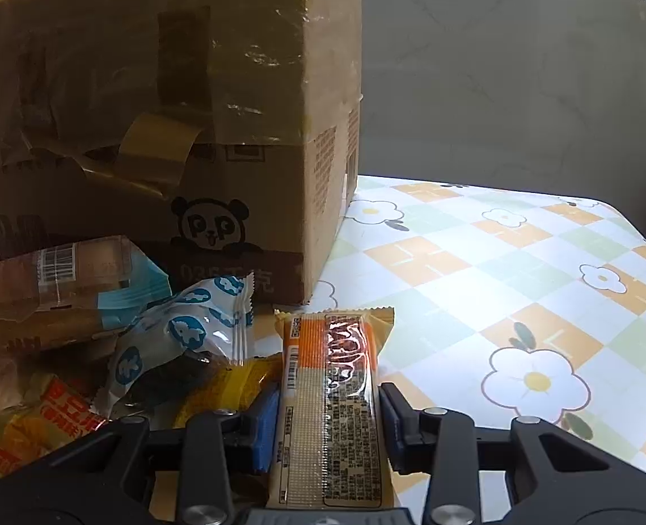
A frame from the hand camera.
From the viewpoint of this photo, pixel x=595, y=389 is 0.174 m away.
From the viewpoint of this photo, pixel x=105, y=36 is 0.175 m away.
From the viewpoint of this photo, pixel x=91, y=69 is 0.185 m away.
